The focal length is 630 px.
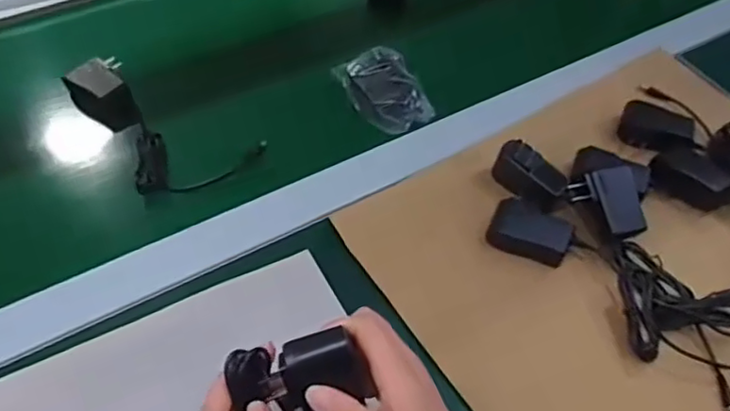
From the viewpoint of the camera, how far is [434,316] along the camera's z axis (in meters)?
0.545

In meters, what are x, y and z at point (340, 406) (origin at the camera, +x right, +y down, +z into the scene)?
(-0.014, 0.120, 0.373)

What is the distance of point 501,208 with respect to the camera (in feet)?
1.938

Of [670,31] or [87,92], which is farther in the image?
[670,31]

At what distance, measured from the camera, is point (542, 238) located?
572 millimetres

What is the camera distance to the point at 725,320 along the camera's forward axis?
20.82 inches

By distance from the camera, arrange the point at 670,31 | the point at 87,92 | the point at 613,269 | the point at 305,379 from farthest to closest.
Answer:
the point at 670,31 > the point at 87,92 > the point at 613,269 > the point at 305,379

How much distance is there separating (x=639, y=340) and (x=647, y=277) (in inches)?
2.37

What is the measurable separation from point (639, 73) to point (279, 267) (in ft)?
1.561

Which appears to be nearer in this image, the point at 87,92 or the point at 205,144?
the point at 87,92

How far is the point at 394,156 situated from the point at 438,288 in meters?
0.647

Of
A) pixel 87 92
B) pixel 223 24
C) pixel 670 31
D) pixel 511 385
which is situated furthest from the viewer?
pixel 670 31

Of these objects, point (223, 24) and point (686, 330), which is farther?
point (223, 24)

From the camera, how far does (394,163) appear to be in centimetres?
118.3

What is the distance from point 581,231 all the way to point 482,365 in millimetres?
160

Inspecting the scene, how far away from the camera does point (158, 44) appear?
2.646 feet

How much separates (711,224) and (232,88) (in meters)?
0.574

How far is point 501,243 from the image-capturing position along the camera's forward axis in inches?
23.12

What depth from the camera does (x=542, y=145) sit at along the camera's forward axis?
0.654m

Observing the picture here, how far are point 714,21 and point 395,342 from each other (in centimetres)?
111.3

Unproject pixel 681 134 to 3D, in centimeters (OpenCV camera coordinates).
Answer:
(32.8, -7.4, 65.1)

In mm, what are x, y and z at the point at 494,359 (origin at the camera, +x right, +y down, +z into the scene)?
(108, 128, 523)

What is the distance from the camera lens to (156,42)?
0.805 meters
